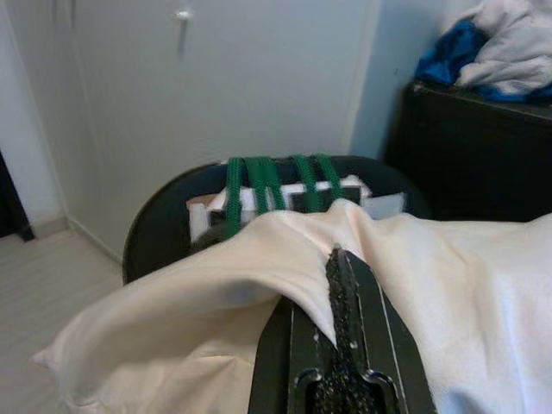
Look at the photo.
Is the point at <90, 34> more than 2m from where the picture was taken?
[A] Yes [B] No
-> B
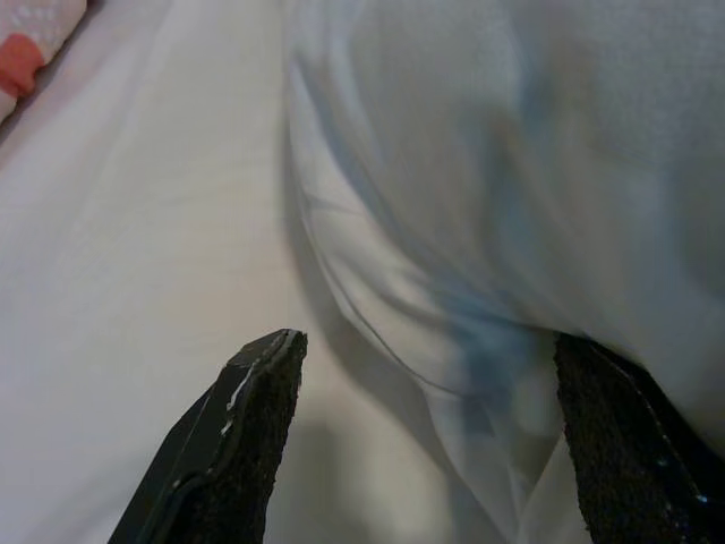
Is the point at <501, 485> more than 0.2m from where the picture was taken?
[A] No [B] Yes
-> A
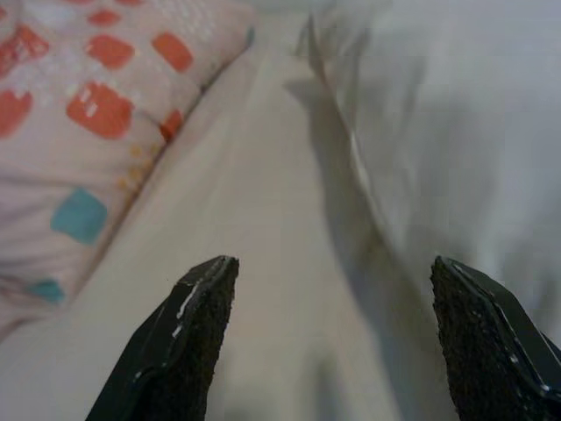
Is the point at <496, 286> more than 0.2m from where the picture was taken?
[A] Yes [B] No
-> B
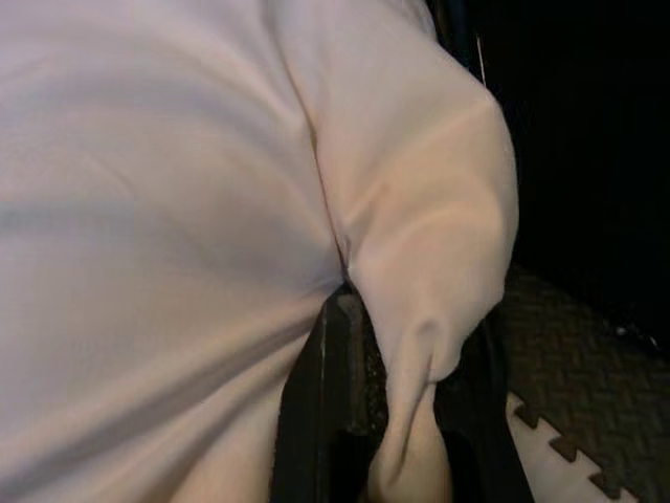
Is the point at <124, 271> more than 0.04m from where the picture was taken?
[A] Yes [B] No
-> A
